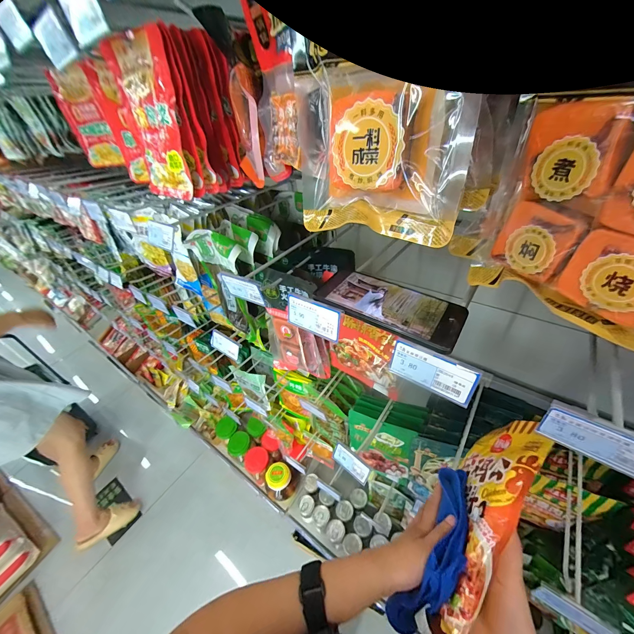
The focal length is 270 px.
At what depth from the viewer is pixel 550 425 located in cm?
22.9

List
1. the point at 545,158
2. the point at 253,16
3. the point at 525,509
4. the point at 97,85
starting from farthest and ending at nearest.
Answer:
1. the point at 525,509
2. the point at 97,85
3. the point at 253,16
4. the point at 545,158

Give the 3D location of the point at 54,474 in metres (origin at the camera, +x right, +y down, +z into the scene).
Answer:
(-1.701, 1.021, 1.778)

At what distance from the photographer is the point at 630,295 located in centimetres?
18.3

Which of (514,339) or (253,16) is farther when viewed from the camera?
(514,339)

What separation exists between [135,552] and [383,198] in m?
1.849

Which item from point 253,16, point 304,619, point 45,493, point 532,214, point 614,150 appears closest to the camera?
point 614,150

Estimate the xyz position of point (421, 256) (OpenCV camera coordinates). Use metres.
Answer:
(0.237, -0.138, 0.625)

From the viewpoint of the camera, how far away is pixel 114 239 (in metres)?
0.859

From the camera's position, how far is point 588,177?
0.600ft

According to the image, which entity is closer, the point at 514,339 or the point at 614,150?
the point at 614,150

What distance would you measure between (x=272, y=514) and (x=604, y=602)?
3.558 ft

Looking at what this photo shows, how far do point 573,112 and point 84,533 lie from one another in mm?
1966

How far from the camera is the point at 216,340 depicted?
0.616m

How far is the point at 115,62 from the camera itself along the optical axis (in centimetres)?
34.4

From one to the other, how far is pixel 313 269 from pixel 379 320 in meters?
0.272

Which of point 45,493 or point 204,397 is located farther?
point 45,493

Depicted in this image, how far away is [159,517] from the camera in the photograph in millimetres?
1369

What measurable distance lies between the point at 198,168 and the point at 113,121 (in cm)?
20.4

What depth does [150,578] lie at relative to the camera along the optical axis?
1252mm

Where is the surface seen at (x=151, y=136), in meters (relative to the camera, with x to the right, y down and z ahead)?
(-0.219, -0.239, 0.364)

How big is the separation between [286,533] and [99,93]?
4.718 ft

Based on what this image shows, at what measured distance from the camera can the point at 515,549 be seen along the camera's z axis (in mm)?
269
